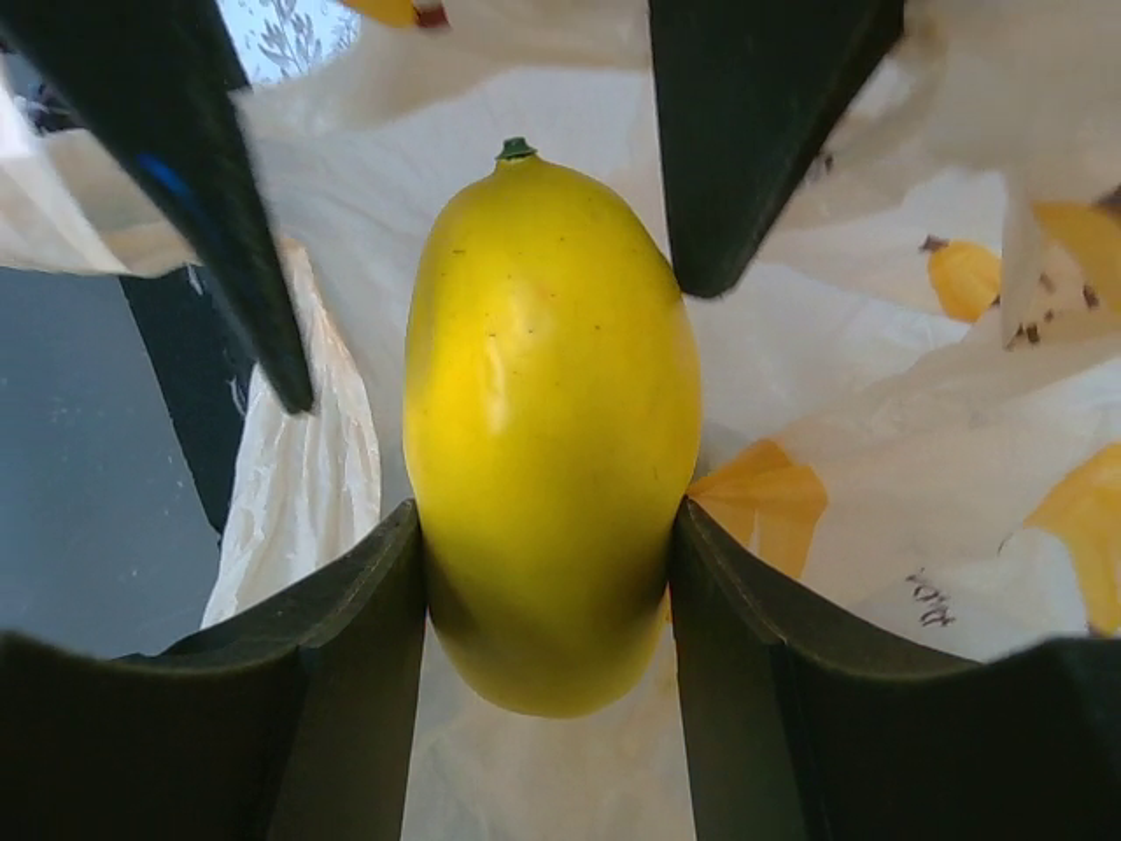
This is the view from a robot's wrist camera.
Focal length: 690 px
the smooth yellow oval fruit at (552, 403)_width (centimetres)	5.4
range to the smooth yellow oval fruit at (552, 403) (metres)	0.110
